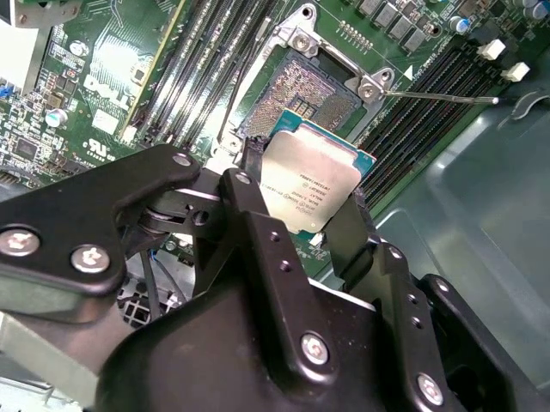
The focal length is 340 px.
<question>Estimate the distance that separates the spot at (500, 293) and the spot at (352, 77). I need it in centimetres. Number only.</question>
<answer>13.0</answer>
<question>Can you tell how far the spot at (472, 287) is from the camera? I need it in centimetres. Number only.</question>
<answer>15.8</answer>
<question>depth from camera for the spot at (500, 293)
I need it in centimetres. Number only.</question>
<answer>14.5</answer>
